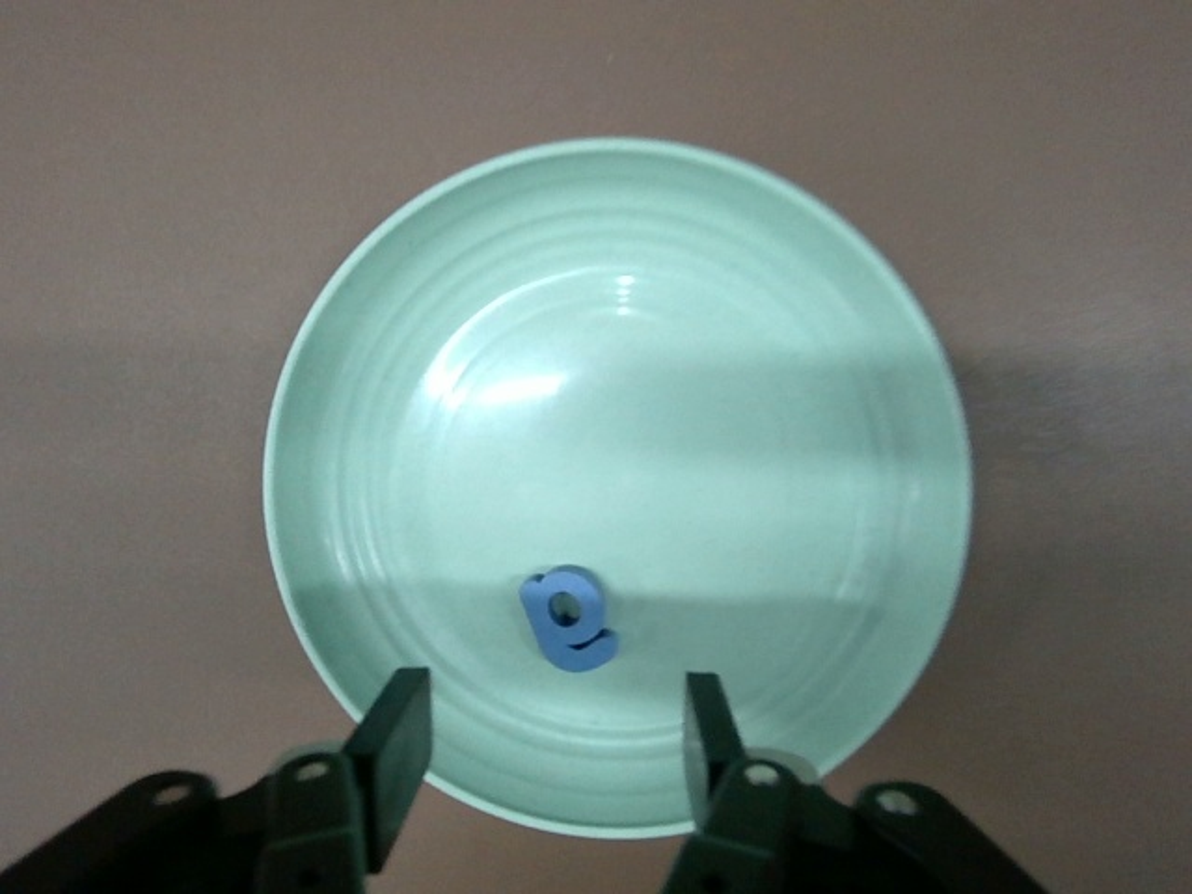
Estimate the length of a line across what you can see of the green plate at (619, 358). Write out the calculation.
Real size ≈ 19.8 cm
Edge pixels: (293, 619), (940, 346)
Size in the image = √((940 − 293)² + (619 − 346)²) = 702 px
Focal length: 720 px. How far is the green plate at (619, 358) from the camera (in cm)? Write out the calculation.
Distance from the camera = focal length × real size / size in the image = 720 × 19.8 / 702 = 20.3 cm
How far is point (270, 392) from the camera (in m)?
0.235
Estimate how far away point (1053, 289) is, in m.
0.211
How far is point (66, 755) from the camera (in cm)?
25.6
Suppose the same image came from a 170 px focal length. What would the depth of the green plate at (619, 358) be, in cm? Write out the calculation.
Distance from the camera = focal length × real size / size in the image = 170 × 19.8 / 702 = 4.8 cm
